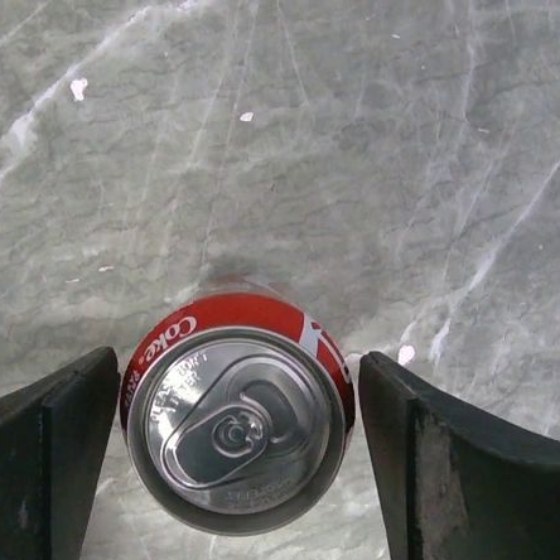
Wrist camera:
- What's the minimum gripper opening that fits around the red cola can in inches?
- The true width of the red cola can is 2.4 inches.
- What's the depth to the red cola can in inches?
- Along the camera's viewing axis, the red cola can is 4.7 inches out.
